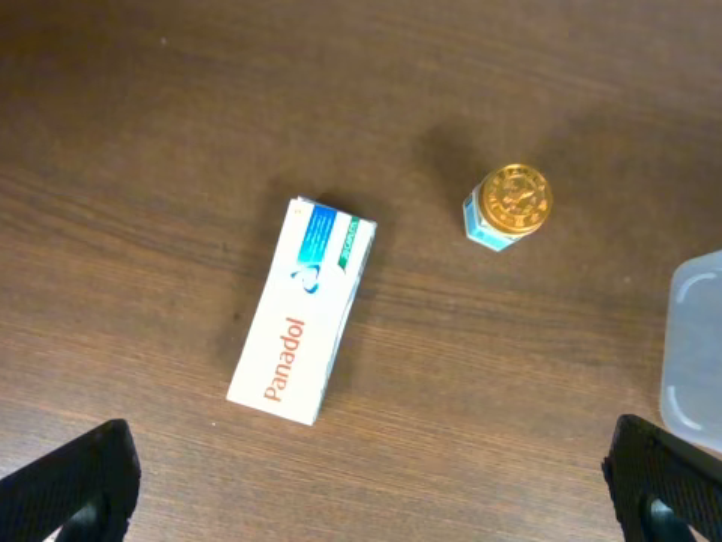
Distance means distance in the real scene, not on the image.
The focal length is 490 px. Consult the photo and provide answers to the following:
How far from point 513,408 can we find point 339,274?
13.7 centimetres

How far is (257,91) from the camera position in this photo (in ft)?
1.08

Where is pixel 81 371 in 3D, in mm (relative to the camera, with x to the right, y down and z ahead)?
(-169, 61, 301)

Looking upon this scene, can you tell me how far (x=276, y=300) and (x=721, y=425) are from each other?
0.24m

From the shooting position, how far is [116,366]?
0.988 feet

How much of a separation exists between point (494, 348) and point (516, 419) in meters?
0.04

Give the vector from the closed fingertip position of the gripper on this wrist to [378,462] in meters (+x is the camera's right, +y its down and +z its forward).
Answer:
(0.008, 0.082, 0.199)

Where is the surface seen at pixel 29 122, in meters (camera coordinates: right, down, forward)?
(-0.216, -0.097, 0.324)

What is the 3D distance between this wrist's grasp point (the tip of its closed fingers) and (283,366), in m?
0.18

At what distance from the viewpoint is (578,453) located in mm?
296

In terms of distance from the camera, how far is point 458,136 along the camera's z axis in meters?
0.33

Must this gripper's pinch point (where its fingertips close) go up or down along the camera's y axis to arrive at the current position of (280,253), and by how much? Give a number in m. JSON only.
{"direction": "up", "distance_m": 0.044}

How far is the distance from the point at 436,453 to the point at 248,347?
13.0 centimetres

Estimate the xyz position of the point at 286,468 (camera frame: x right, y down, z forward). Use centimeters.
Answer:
(-4.4, 11.9, 29.3)

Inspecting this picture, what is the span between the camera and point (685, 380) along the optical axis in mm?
273

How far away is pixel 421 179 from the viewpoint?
0.32 metres

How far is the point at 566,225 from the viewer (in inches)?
12.45

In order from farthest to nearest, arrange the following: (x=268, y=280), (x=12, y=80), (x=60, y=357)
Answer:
(x=12, y=80) > (x=60, y=357) > (x=268, y=280)

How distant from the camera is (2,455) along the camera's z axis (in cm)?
29.3

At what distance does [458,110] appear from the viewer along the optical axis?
327 mm

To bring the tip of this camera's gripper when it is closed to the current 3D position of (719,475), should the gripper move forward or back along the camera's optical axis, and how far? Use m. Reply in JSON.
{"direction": "back", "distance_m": 0.028}

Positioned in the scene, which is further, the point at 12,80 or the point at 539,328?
the point at 12,80

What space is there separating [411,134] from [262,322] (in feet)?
0.51

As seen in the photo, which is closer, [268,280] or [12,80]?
[268,280]

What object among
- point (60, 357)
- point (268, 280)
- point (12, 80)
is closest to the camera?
point (268, 280)

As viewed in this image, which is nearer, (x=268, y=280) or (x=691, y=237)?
(x=268, y=280)

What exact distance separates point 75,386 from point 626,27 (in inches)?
17.18
